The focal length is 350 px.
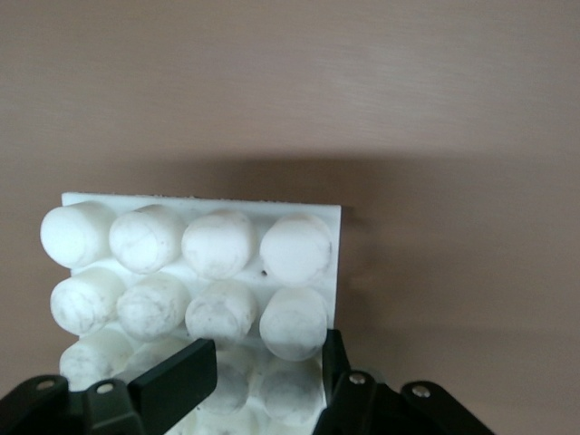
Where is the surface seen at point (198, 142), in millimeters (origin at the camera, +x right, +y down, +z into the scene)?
(-47, -38, 173)

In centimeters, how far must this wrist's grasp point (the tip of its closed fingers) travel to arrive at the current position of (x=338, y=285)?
4.6

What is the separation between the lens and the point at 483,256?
0.16 metres

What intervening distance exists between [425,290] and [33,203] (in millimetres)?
215

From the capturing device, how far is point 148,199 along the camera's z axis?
0.16 metres

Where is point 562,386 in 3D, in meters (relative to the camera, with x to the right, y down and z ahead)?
(0.132, 0.082, 0.170)

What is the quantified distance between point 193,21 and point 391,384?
205mm

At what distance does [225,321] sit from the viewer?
14.7cm

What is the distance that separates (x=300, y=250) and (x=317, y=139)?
5.7 cm

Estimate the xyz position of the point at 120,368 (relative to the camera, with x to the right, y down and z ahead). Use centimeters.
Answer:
(-7.9, 6.9, 16.0)

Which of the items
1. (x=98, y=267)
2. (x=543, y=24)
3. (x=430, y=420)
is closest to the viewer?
(x=430, y=420)

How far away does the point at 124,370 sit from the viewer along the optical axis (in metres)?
0.15

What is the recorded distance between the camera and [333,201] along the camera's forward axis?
17.1cm

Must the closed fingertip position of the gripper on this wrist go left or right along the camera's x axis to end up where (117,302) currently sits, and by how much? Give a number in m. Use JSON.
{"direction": "left", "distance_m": 0.069}

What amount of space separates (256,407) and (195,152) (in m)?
0.13

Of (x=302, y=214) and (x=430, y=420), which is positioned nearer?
(x=430, y=420)

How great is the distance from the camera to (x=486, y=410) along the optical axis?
0.18m

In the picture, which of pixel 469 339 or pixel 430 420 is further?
pixel 469 339

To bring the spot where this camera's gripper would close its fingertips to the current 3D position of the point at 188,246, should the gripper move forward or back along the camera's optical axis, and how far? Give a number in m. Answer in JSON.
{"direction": "back", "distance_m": 0.019}

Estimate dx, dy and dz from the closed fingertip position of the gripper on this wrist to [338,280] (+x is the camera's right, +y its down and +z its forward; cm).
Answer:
(3.4, -2.8, 1.6)

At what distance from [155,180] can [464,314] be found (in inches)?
6.68

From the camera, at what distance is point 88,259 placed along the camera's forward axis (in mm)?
155

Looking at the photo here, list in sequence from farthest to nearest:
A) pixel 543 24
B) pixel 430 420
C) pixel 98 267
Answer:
pixel 98 267
pixel 543 24
pixel 430 420

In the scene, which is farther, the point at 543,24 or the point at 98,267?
the point at 98,267

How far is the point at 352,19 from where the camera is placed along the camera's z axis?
0.483ft

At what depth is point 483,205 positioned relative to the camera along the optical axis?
158 millimetres

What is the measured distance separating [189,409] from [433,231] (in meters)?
0.13
